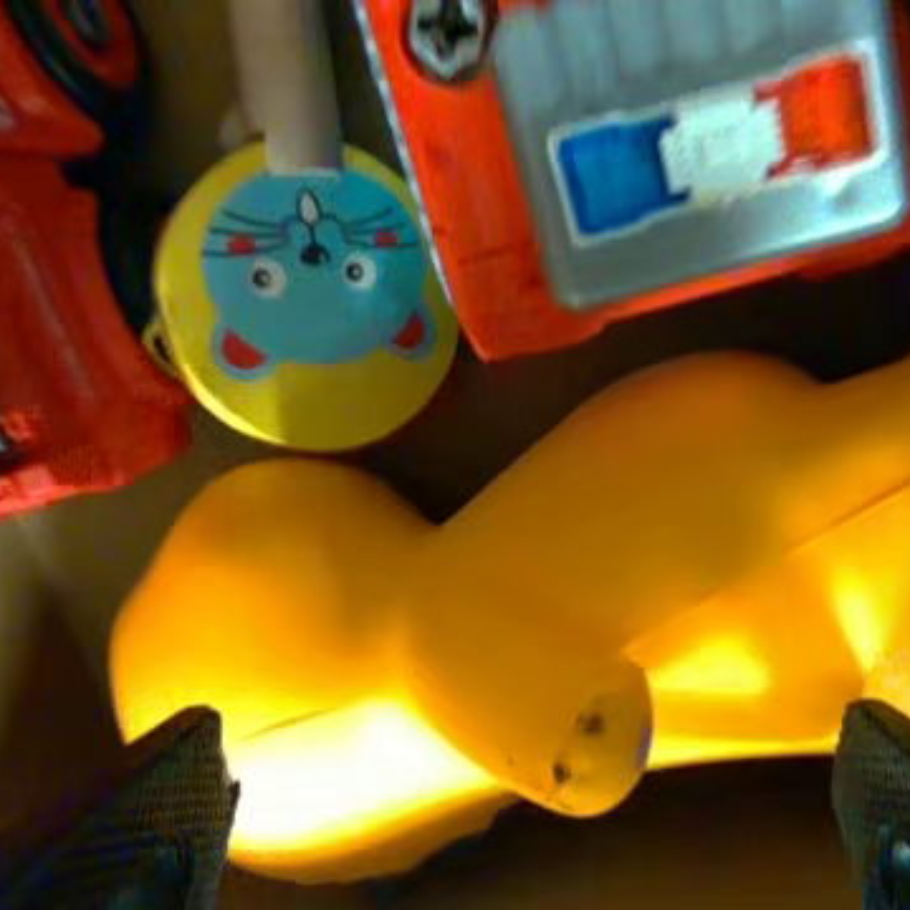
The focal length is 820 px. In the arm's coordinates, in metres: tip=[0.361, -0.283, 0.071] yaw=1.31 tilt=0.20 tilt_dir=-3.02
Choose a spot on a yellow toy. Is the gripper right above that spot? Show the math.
Yellow toy: at (693, 577)
Going straight down, the gripper lands at: (531, 746)
Offset right in the picture ≈ 0.018 m
Offset up in the picture ≈ 0.018 m
Picture right, in the arm's axes = (cos(yaw), sin(yaw)) = (cos(1.31), sin(1.31)) = (0.258, 0.966)
Picture up, in the arm's axes = (-sin(yaw), cos(yaw)) = (-0.966, 0.258)
Move = offset right · picture right + offset up · picture up = 0.018 · (0.258, 0.966) + 0.018 · (-0.966, 0.258) = (-0.013, 0.022) m
Goal = tip + move = (0.361, -0.283) + (-0.013, 0.022) = (0.348, -0.261) m
Length of the move = √((-0.013)² + 0.022²) = 0.026 m
Lined up (within 0.02 m)? 0.026 ≥ 0.02, so no
